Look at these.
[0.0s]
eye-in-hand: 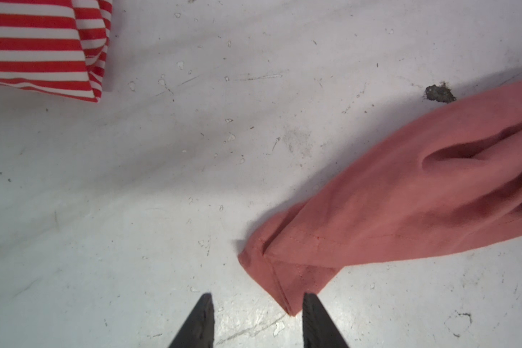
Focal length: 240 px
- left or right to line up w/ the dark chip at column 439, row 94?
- Looks like right.
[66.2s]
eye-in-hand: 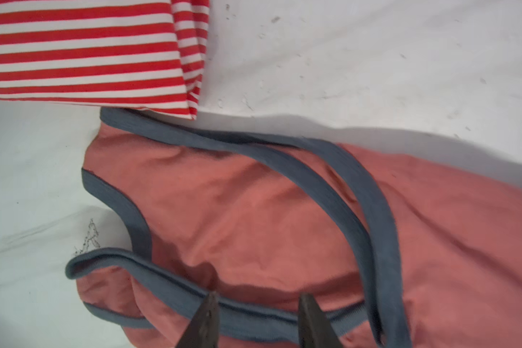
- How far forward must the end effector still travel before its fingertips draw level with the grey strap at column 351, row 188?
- Approximately 72 mm.
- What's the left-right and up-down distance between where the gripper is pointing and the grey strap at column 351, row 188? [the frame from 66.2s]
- About 59 mm to the right and 9 mm up.
